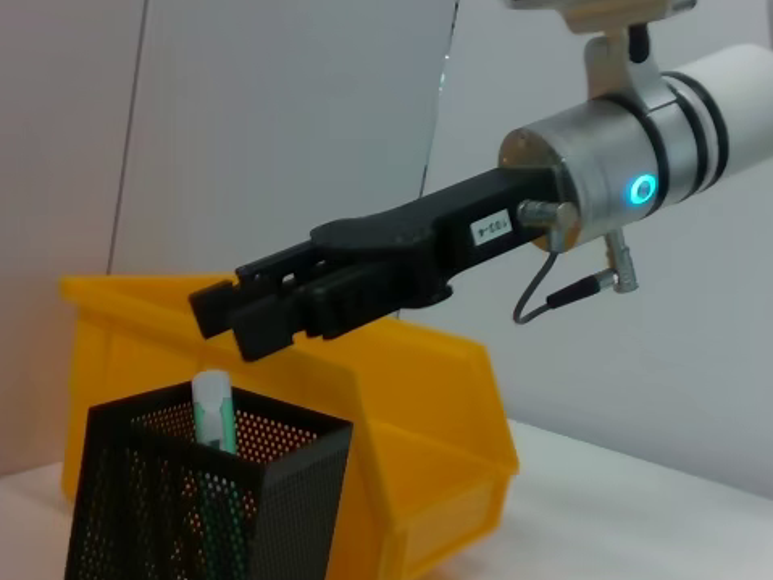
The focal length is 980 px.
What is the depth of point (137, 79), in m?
0.569
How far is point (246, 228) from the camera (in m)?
0.694
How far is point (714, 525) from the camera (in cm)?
69.2
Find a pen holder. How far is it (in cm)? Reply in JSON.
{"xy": [196, 567], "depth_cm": 32.8}
